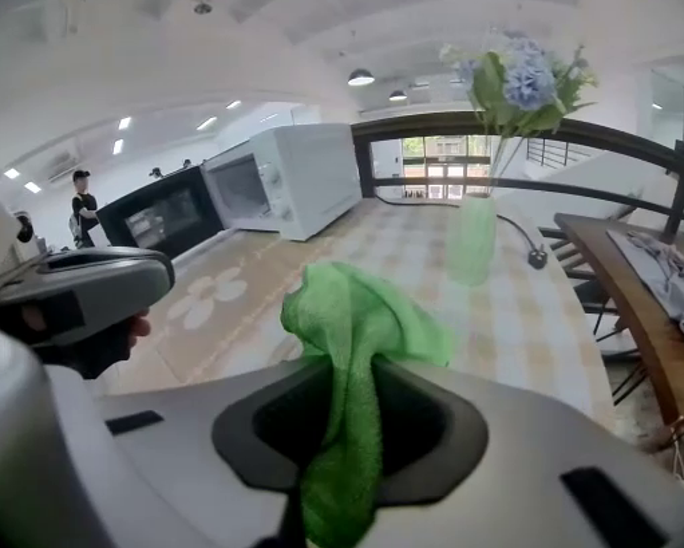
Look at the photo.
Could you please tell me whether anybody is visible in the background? Yes, a person in dark clothing and a cap is standing on the left.
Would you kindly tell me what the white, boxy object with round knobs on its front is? It is a microwave oven.
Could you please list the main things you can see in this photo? There is a green cloth, a microwave with its door open, a vase of flowers, a checked tablecloth, a power plug on a cable, a wooden table and a person in the background.
How far does the green cloth seen at (362, 314) lie from the point of view of this shot in cm? 11.3
